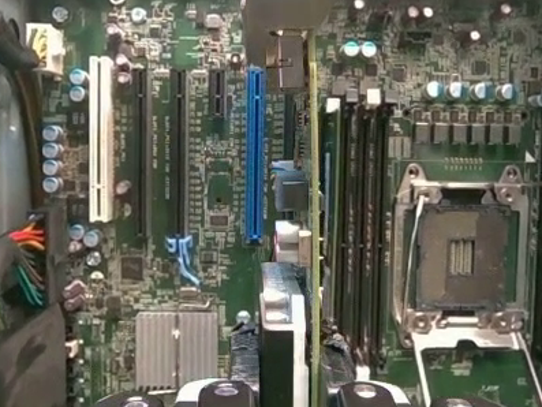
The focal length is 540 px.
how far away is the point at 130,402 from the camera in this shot 10.1 centimeters
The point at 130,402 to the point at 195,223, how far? 19.7 centimeters
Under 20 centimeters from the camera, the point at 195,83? No
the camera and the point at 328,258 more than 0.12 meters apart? Yes
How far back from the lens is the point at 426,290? 30.3 centimeters
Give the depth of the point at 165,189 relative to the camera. 29.2 centimeters
